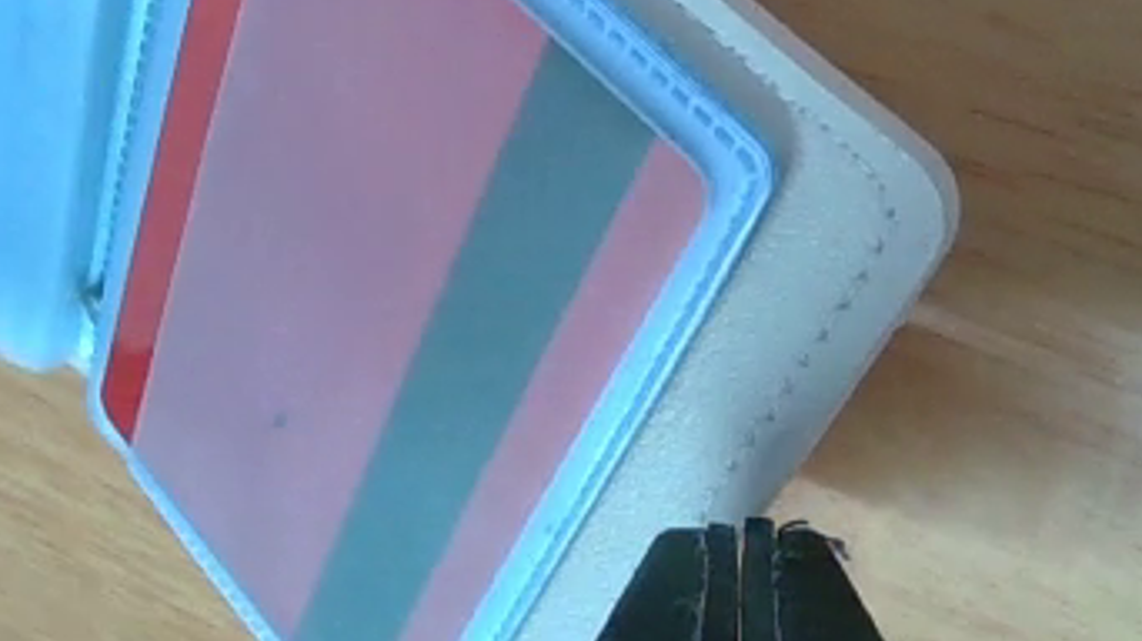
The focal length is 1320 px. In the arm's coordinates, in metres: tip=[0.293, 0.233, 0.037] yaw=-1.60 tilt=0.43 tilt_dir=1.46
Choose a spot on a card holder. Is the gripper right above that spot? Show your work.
Card holder: at (232, 71)
Where the gripper would land: (789, 520)
Gap right in the image ~ -0.056 m
Gap up in the image ~ 0.027 m
Image right, in the arm's axes = (cos(yaw), sin(yaw)) = (cos(-1.60), sin(-1.60)) = (-0.029, -1.000)
Image up, in the arm's axes = (-sin(yaw), cos(yaw)) = (1.000, -0.029)
Move = gap right * image right + gap up * image up = -0.056 * (-0.029, -1.000) + 0.027 * (1.000, -0.029) = (0.029, 0.055) m
Target = tip + move = (0.293, 0.233) + (0.029, 0.055) = (0.322, 0.288) m
Distance to move = sqrt(0.029**2 + 0.055**2) = 0.062 m
Lined up (within 0.02 m)? 0.062 >= 0.02, so no
